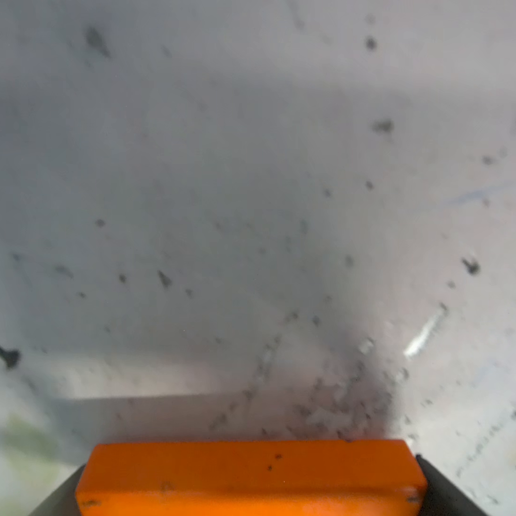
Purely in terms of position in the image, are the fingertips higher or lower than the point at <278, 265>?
lower
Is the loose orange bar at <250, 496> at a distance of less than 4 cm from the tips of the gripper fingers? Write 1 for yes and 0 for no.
1
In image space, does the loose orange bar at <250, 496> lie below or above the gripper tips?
below
